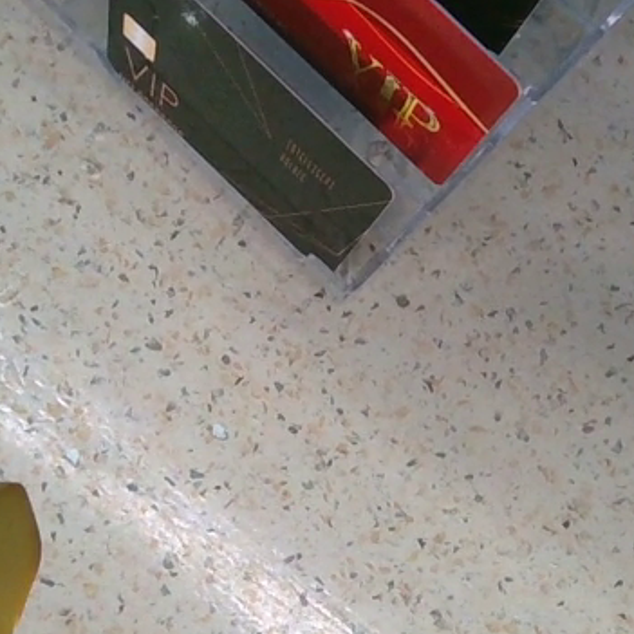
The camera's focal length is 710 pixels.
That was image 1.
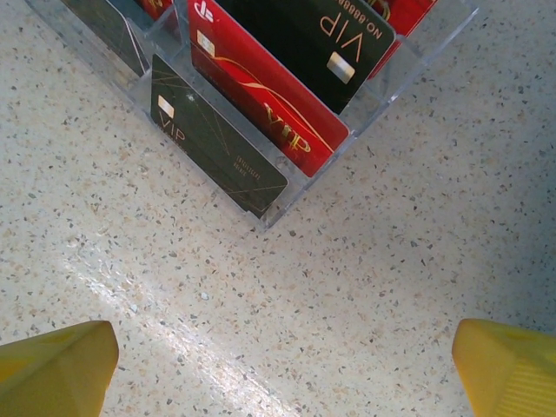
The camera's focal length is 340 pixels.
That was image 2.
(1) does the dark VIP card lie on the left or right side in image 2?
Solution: left
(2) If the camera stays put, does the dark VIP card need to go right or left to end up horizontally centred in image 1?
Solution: right
